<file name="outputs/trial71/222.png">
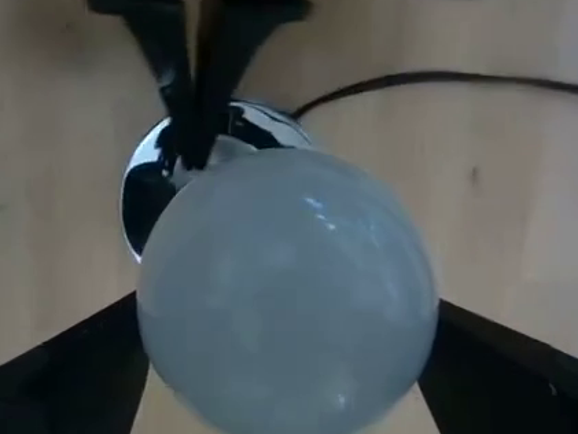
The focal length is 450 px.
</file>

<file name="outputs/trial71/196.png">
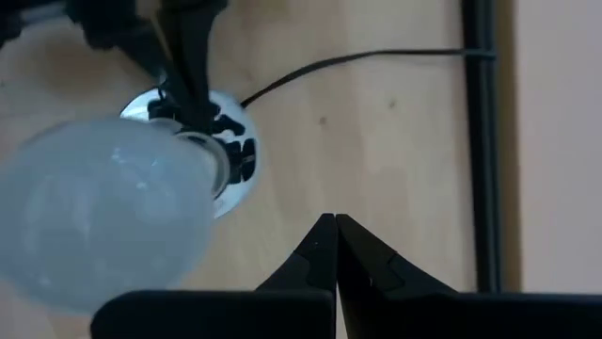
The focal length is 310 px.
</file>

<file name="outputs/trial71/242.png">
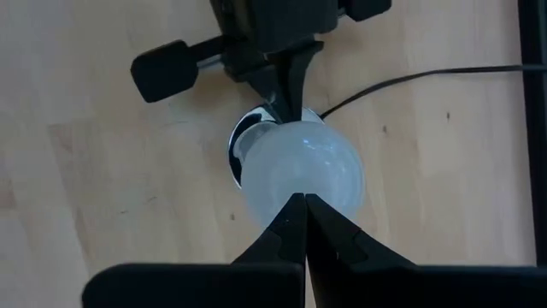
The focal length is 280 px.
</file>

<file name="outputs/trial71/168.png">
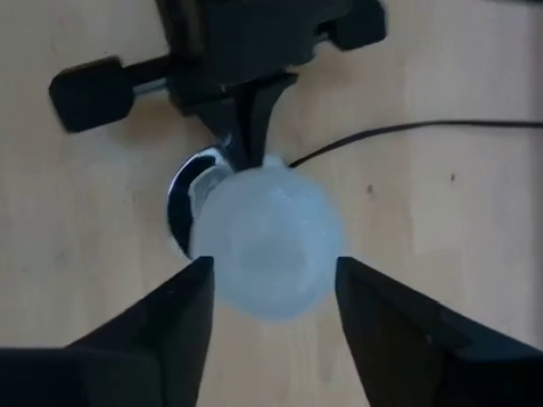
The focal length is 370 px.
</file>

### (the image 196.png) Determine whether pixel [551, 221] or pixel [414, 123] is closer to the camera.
pixel [414, 123]

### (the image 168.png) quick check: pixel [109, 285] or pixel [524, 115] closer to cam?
pixel [109, 285]

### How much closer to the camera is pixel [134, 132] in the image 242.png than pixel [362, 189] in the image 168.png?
4.7cm

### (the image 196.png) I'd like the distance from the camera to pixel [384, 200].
29.7cm

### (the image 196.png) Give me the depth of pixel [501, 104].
31.9cm

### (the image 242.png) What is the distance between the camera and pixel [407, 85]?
27.7cm

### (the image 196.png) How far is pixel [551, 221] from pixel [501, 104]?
16.6cm

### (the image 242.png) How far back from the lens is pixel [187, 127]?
25.8cm

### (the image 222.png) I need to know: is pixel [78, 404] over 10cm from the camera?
no

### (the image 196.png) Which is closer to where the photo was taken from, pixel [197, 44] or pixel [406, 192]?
pixel [197, 44]

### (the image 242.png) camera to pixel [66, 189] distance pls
25.2cm

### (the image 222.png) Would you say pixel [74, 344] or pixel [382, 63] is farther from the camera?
pixel [382, 63]

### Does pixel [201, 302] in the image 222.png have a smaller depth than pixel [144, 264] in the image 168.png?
yes

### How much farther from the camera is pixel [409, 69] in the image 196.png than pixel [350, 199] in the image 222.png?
20.1cm

